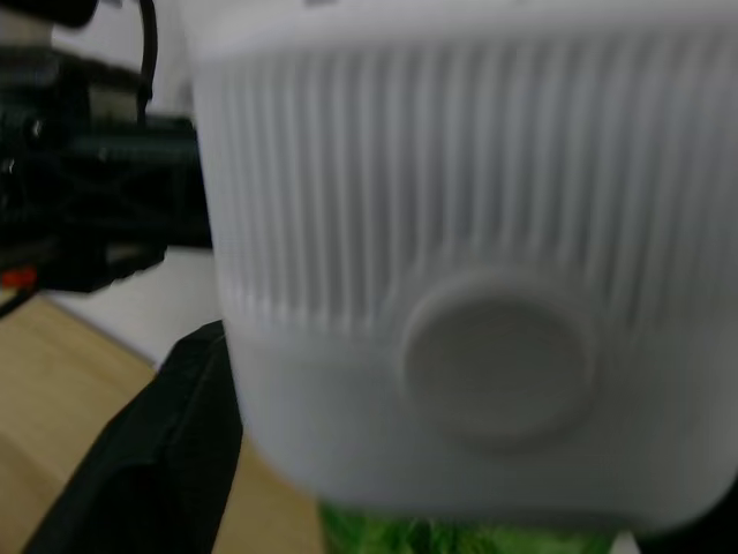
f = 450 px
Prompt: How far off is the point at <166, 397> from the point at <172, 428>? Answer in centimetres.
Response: 0.6cm

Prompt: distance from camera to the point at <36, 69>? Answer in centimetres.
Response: Around 9.7cm.

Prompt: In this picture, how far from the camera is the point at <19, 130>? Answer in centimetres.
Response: It's 9.5cm away.

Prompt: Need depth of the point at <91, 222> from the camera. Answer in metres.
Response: Close to 0.099m.

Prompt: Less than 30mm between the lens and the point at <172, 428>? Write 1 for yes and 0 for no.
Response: 0

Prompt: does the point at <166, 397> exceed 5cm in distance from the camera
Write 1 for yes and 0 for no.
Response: 1

